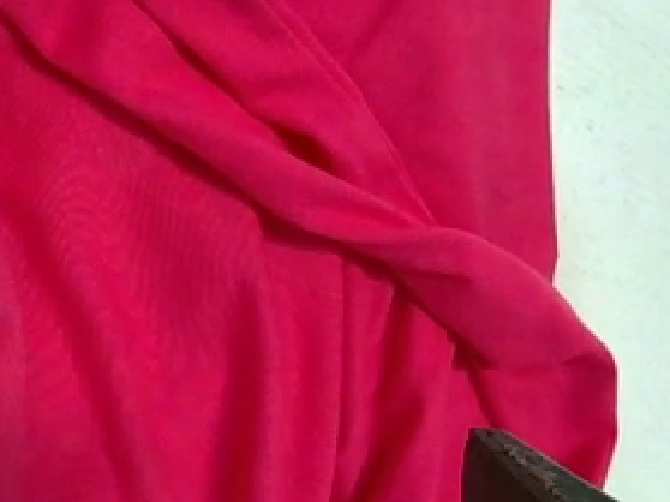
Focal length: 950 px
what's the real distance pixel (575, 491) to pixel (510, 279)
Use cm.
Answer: I'd say 20.4 cm.
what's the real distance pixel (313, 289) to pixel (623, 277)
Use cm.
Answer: I'd say 18.2 cm.
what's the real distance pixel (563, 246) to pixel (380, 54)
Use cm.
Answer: I'd say 13.9 cm.
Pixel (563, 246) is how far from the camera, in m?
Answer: It's about 0.390 m away.
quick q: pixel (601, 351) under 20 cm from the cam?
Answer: No.
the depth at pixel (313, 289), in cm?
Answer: The camera is 29.1 cm from pixel (313, 289).
